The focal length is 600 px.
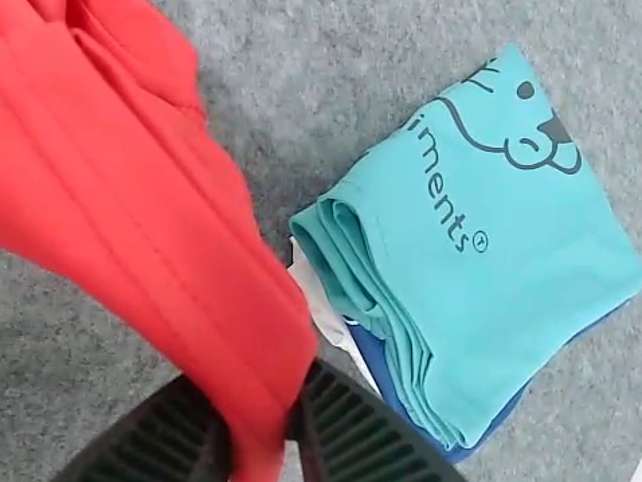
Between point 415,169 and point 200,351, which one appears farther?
point 415,169

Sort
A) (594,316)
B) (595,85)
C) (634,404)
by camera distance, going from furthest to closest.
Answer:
1. (634,404)
2. (595,85)
3. (594,316)

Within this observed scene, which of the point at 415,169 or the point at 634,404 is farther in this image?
the point at 634,404

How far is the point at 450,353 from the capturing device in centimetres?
28.5

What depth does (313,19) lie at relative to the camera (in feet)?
0.985

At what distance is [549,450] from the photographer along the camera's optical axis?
16.94 inches

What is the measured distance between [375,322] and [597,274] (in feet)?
0.461

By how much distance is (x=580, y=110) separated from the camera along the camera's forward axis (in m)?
0.429

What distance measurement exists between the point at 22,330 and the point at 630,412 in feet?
1.488

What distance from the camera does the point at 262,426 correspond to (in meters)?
0.117

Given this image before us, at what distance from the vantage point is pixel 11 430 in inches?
9.13

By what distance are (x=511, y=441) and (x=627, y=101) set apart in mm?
265

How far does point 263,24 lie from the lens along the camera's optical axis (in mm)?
285

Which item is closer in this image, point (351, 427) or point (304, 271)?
point (351, 427)

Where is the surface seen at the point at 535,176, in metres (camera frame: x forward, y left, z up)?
(0.326, -0.114, 0.034)

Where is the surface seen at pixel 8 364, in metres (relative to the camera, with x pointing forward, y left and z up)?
(0.230, 0.120, -0.047)

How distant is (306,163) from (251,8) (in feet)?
0.249

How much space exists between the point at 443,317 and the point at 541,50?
215mm

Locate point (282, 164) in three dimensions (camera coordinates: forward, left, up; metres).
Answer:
(0.294, 0.019, 0.037)

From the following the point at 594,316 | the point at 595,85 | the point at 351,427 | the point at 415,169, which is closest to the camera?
the point at 351,427

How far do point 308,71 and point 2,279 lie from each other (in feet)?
0.548

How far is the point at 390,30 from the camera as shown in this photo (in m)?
0.327

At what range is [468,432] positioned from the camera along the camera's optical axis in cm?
28.6
